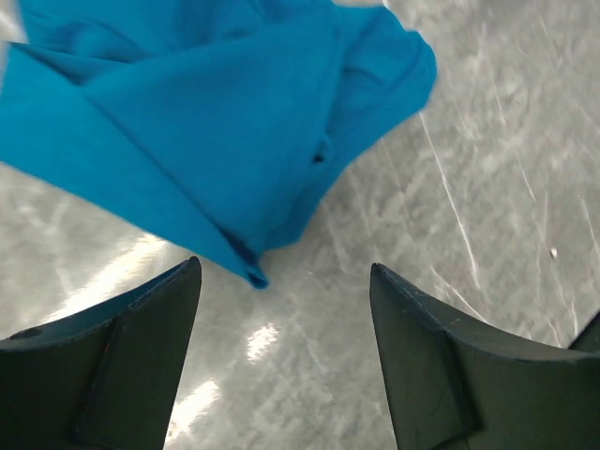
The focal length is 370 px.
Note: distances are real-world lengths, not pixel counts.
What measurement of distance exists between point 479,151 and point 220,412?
291mm

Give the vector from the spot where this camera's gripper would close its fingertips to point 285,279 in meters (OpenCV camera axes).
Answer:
(-0.004, 0.021, 0.124)

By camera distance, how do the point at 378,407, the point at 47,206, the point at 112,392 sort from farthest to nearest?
the point at 378,407 → the point at 47,206 → the point at 112,392

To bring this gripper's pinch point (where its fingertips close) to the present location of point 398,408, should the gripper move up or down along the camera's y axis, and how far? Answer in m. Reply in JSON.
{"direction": "down", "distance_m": 0.036}

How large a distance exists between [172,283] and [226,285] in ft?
0.487

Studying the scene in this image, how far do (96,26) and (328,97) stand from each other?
0.442 ft

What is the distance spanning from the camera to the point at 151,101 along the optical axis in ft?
0.634

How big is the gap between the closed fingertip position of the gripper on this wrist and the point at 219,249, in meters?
0.095

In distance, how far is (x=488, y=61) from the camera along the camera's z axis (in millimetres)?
311

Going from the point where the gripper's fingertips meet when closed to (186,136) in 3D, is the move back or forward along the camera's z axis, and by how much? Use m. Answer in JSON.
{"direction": "forward", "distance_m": 0.052}

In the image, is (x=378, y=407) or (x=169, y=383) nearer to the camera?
(x=169, y=383)

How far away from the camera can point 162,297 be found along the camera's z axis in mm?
109

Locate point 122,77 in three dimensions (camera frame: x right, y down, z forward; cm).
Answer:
(-9.2, -7.8, 18.9)

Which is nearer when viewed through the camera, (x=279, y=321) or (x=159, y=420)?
(x=159, y=420)

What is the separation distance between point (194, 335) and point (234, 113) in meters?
0.156

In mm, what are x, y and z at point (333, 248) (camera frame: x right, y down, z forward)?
(26, 16, 281)

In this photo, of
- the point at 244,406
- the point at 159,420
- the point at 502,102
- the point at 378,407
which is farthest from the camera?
the point at 502,102

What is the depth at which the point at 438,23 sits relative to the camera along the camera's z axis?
30.1 cm

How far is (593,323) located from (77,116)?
43.8 centimetres

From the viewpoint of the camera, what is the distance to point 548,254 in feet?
1.057

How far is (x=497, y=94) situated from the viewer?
1.024ft

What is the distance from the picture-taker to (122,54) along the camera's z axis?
20.3 cm

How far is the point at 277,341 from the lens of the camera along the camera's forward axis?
272 mm

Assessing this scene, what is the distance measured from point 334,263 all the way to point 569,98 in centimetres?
26.5

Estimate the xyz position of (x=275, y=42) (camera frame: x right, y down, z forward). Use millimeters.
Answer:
(-12, -98, 193)

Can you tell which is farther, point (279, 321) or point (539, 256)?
point (539, 256)

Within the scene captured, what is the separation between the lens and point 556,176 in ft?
1.064
